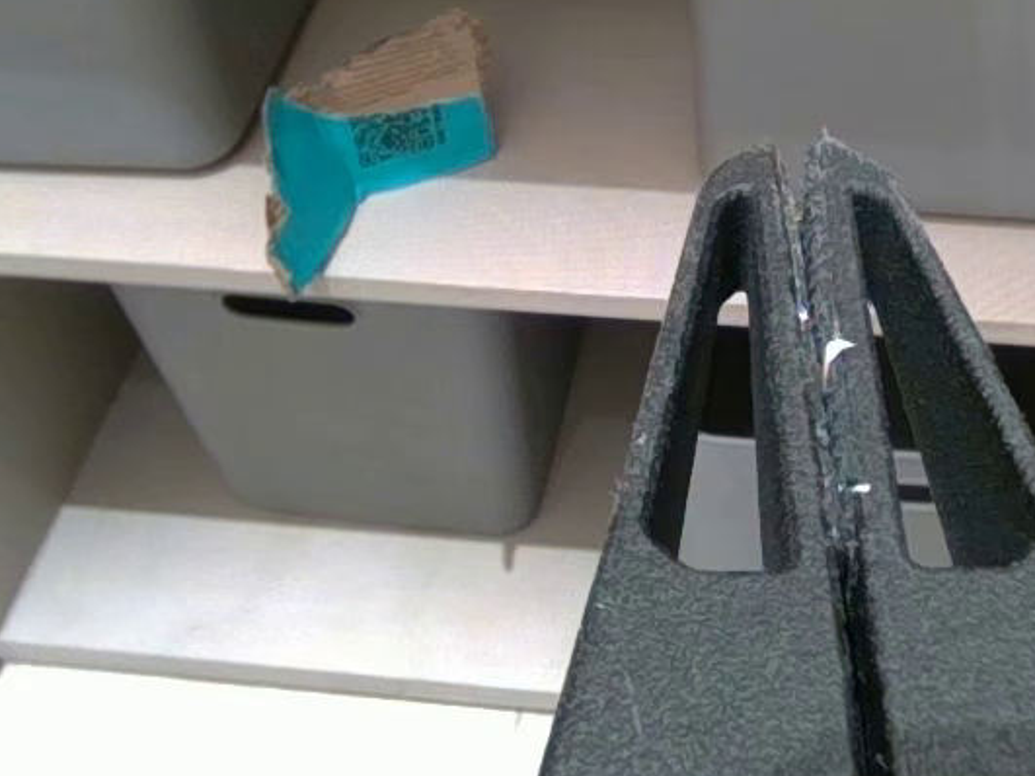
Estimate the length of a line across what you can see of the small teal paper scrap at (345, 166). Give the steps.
Real size ≈ 11.1 cm
Edge pixels: (267, 202), (487, 103)
Size in the image = √((487 − 267)² + (202 − 103)²) = 241 px
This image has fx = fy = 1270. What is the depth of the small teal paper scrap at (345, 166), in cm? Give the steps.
Depth = focal length × real size / size in the image = 1270 × 11.1 / 241 = 58.5 cm
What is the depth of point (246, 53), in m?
0.588
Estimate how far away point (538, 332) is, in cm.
80.2
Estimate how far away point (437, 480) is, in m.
0.850
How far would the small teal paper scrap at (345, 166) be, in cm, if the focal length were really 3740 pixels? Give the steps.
Depth = focal length × real size / size in the image = 3740 × 11.1 / 241 = 172.3 cm
